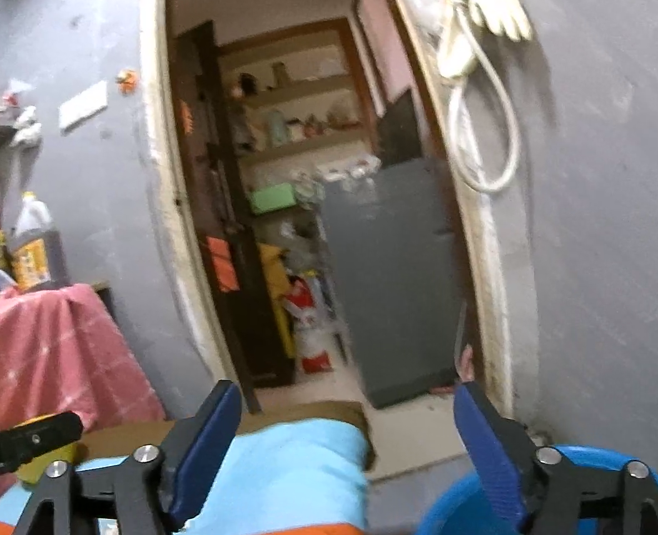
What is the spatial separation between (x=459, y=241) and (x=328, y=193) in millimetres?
461

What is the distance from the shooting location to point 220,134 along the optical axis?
1573 mm

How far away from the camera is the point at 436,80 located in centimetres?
74.7

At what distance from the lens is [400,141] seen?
131.9cm

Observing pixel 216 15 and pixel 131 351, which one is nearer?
pixel 131 351

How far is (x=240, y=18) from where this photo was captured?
5.578ft

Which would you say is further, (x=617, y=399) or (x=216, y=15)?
(x=216, y=15)

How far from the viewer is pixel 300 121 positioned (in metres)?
2.02

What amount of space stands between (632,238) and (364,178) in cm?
85.0

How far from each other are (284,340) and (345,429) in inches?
57.55

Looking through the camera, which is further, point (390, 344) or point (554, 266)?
point (390, 344)

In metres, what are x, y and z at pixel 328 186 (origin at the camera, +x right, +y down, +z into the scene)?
(-0.004, -0.268, 1.112)

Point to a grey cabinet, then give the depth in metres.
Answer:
(390,280), 1.167 metres

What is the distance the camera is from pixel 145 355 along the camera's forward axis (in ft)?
2.55

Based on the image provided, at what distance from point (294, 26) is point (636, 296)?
229.0 centimetres

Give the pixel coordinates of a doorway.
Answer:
(301, 201)

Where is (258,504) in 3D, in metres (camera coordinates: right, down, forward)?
(-0.059, 0.185, 0.219)

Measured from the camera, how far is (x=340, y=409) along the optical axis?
360mm

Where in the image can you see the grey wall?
(652,257)

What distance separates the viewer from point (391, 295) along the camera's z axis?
3.855 ft
